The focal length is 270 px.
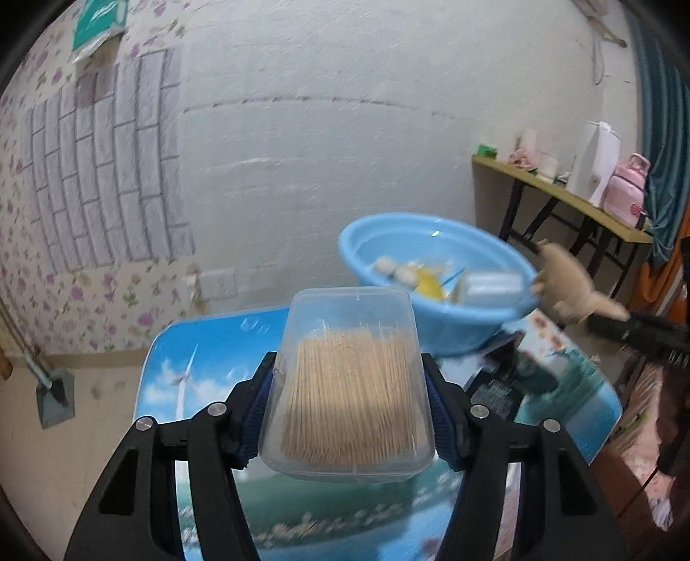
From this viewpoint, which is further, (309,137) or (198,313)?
(198,313)

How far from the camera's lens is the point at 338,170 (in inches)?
26.12

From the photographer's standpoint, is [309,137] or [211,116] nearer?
[211,116]

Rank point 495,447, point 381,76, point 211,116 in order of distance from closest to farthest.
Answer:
1. point 495,447
2. point 211,116
3. point 381,76

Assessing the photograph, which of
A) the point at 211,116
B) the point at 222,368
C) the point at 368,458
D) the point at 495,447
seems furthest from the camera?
the point at 211,116

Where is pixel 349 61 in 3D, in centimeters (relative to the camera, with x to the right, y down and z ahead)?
(0.6, -57.1, 48.4)

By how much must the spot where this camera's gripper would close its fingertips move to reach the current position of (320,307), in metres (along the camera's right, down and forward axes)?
(-0.013, -0.025, 0.004)

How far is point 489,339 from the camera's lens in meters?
0.285

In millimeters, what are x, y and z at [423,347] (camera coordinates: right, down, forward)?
(82, 62, 270)

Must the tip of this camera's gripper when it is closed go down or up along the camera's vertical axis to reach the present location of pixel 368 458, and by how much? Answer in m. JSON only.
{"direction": "down", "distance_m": 0.021}

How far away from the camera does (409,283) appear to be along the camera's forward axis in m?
0.223

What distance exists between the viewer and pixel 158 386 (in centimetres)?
21.7

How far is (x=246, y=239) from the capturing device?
0.693 metres

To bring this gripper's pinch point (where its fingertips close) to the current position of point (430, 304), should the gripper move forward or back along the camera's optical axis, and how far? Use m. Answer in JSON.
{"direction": "forward", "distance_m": 0.076}

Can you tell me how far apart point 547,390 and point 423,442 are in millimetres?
272

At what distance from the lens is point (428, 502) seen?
14.9 centimetres

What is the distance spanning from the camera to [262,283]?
79.2cm

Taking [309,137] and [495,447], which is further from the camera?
[309,137]

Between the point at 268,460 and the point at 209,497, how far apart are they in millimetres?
37

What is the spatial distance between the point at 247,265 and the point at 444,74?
83.1 centimetres

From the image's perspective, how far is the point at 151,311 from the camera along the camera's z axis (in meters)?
0.707

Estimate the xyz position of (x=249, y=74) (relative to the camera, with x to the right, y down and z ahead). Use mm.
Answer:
(-230, -505, 439)

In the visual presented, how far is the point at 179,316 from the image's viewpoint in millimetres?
755

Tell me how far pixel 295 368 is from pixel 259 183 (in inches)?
24.76

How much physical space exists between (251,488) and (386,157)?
0.765 metres

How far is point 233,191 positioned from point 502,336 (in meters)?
0.656

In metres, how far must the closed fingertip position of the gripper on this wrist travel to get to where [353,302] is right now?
0.029
